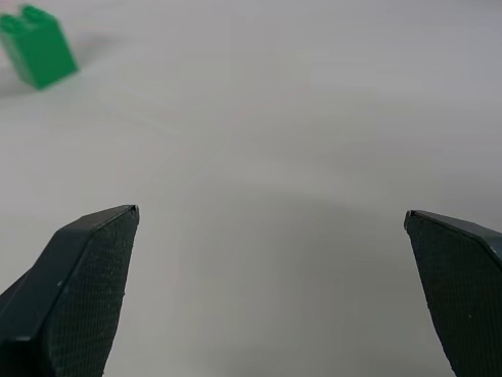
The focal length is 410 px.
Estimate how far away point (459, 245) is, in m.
0.079
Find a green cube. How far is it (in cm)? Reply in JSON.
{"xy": [33, 39], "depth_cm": 26.9}
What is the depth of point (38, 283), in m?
0.063
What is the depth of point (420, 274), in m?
0.095
